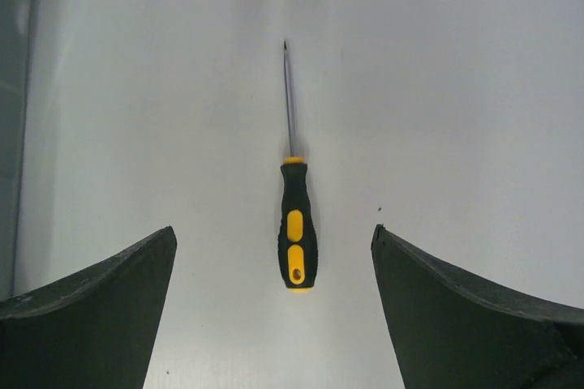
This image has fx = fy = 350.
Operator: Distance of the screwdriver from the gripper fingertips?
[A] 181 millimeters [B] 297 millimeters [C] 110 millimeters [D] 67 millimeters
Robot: [C]
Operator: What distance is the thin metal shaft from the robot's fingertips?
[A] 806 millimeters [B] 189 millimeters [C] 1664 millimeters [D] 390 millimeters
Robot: [B]
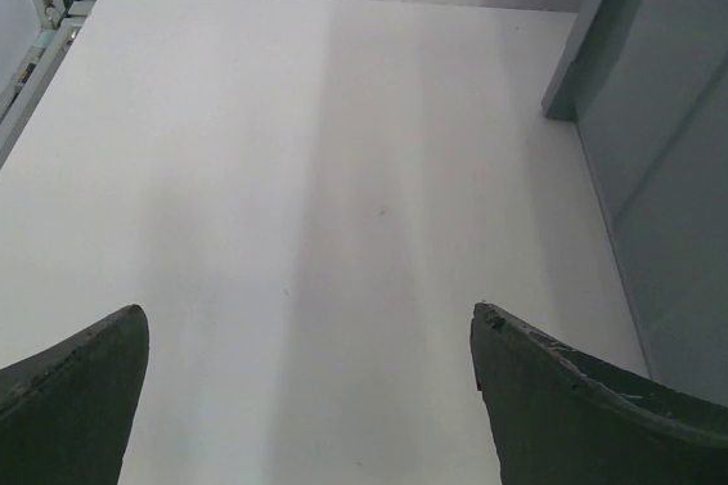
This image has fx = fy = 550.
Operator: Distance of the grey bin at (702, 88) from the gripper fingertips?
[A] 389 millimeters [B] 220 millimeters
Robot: [B]
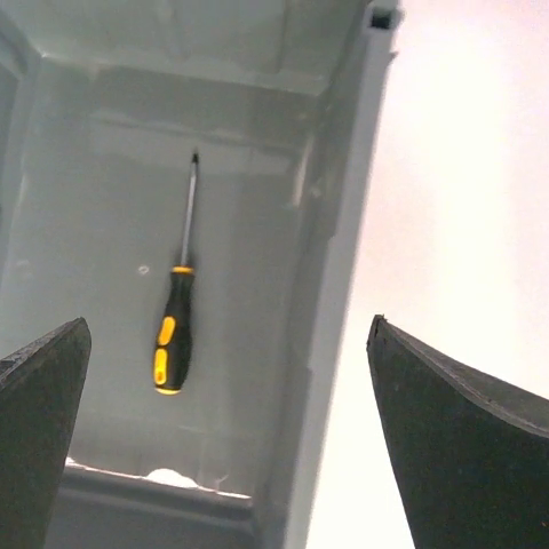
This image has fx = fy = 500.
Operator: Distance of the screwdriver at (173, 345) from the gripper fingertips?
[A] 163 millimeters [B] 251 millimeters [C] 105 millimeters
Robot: [B]
